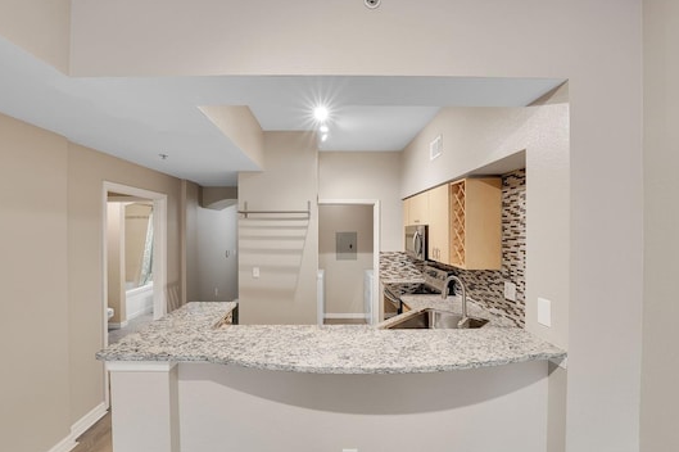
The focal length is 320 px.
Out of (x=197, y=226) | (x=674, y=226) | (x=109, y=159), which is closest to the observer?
(x=674, y=226)

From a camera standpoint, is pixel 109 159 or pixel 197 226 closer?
pixel 109 159

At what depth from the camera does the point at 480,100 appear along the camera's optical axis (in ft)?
5.57

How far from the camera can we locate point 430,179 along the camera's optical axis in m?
3.45

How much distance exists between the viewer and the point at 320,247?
20.7 feet

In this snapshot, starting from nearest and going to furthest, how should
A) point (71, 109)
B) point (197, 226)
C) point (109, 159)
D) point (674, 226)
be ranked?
point (674, 226) → point (71, 109) → point (109, 159) → point (197, 226)

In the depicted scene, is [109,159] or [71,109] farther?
[109,159]

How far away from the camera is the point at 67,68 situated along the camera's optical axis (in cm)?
136

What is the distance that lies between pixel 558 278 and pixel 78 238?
3.24m

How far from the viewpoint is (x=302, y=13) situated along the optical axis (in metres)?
1.43

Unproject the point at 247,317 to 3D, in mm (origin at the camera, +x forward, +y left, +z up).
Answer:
(3769, 1113, -1102)

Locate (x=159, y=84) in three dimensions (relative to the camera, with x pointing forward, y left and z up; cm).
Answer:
(144, 82, 64)

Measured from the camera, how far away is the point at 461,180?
8.80 feet

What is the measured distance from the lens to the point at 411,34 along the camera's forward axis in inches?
57.3

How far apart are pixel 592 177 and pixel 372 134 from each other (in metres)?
2.73

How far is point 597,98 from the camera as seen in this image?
1519 mm

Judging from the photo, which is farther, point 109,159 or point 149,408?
point 109,159

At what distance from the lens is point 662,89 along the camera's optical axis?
1435 millimetres

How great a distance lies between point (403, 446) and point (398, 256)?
332cm

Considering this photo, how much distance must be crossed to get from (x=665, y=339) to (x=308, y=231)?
3044 mm

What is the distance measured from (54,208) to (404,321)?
2.81 m

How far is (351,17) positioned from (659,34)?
1.29 meters

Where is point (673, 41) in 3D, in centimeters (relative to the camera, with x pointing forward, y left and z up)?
(140, -133, 73)
